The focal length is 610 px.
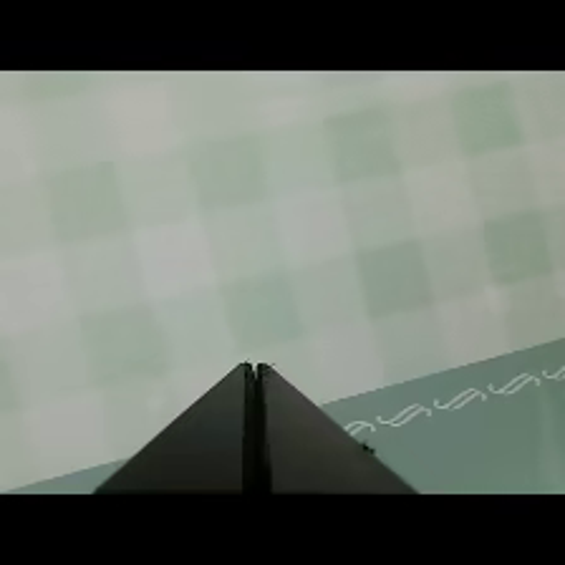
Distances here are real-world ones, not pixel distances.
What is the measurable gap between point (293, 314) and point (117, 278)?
96 millimetres

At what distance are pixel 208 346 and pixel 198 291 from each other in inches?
1.18

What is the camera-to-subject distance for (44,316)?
0.309 meters

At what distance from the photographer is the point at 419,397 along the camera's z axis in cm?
34.2

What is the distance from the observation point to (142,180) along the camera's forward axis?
1.036 ft

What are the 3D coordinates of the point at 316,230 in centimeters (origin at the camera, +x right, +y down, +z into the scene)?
(2.9, -3.4, 33.3)

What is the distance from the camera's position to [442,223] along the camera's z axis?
34.4cm

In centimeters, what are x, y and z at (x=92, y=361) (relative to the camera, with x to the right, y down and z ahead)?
(-8.9, 3.6, 31.4)

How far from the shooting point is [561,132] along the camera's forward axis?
35.6cm

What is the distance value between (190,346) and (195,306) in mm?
22

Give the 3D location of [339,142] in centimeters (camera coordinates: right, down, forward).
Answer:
(4.2, -8.3, 33.5)

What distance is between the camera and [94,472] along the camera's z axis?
0.313 meters

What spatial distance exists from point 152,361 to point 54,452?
6.8cm

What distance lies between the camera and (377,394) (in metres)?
0.338

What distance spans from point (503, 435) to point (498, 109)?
0.617ft

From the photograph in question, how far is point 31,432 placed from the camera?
1.014 ft

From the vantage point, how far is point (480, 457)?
34.7cm

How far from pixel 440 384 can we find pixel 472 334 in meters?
0.035
